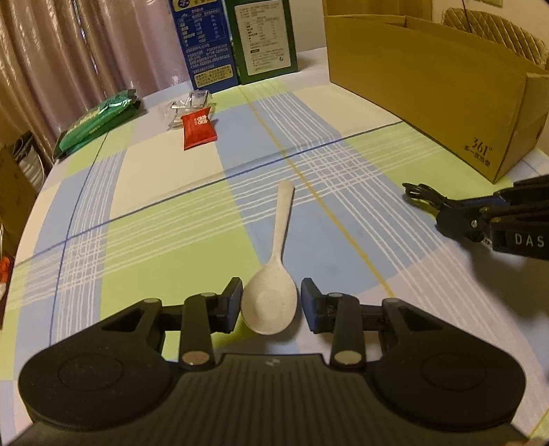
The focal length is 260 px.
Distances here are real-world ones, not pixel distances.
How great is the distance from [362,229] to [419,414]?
174 mm

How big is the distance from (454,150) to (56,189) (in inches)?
23.62

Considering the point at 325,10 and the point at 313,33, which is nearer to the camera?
the point at 325,10

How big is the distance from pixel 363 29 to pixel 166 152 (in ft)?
1.079

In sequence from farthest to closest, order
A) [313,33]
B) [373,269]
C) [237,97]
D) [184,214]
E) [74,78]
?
[74,78]
[313,33]
[237,97]
[184,214]
[373,269]

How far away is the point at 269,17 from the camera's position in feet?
1.241

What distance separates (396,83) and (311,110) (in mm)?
131

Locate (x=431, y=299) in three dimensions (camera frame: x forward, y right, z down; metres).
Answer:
(0.151, 0.108, 0.053)

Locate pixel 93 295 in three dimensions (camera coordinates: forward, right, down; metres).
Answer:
(0.191, -0.167, 0.068)

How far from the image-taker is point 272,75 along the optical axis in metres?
0.470

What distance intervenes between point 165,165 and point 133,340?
289 mm

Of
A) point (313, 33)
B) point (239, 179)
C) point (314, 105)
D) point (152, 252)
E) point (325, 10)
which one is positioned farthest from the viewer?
point (313, 33)

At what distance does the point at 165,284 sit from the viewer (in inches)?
7.59

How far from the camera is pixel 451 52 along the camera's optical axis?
0.581 ft

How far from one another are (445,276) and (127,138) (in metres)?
0.490

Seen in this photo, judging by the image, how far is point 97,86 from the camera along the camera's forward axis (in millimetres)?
992

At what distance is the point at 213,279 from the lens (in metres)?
0.191

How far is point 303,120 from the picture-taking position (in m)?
0.333

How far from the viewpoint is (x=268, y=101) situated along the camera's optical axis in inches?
15.49

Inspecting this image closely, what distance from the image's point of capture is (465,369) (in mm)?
45

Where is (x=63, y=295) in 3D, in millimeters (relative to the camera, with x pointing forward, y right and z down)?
(193, -215, 74)

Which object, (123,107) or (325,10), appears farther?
(325,10)

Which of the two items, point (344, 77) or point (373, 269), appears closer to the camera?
point (373, 269)
